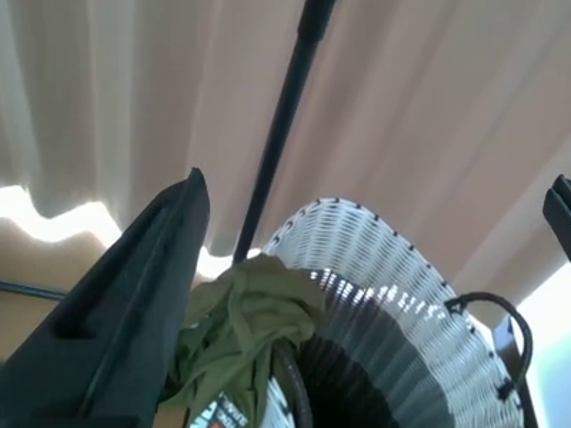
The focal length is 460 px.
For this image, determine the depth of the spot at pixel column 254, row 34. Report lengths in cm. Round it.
Roughly 73 cm.
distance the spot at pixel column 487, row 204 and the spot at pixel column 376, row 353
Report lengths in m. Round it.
Roughly 0.41 m.
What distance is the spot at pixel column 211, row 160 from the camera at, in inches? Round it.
Roughly 37 in.
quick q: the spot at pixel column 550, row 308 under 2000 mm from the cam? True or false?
True.
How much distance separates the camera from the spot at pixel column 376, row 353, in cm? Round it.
Roughly 83 cm.
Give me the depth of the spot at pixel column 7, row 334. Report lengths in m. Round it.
Roughly 0.90 m.
